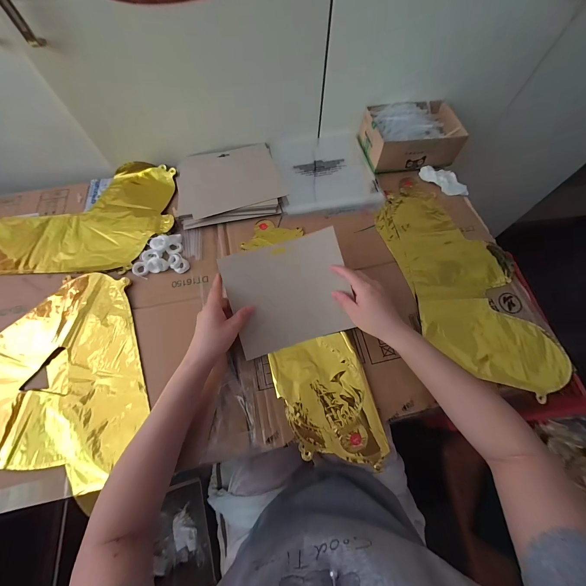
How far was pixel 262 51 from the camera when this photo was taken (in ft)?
1.820

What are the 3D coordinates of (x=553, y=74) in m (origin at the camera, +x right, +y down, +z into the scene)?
(0.795, -0.668, 0.798)

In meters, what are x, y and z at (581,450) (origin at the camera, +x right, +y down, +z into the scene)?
(0.724, 0.396, 0.656)

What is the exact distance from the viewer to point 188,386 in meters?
0.337

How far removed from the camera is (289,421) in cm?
38.3

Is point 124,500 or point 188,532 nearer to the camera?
point 124,500

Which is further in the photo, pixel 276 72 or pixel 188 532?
pixel 188 532

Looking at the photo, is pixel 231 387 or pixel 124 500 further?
pixel 231 387

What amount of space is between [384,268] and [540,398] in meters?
0.310

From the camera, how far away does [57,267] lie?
47.9cm

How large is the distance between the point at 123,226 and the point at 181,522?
813 millimetres

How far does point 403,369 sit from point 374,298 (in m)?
0.137

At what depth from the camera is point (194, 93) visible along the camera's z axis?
1.845 feet

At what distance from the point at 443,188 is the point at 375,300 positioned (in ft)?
1.177

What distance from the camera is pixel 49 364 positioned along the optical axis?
41.0cm

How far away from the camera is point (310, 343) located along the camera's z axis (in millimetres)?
419

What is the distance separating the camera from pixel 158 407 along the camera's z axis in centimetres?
32.4

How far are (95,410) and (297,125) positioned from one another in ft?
2.343

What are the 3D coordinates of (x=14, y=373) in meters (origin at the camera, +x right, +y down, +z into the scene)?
(-0.422, 0.122, 0.396)

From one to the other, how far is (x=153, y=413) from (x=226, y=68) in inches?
26.54

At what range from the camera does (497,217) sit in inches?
45.43

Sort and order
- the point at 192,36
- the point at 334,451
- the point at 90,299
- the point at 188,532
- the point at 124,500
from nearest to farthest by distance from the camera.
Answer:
the point at 124,500 → the point at 334,451 → the point at 90,299 → the point at 192,36 → the point at 188,532

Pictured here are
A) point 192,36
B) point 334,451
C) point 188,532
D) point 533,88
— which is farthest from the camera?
point 533,88
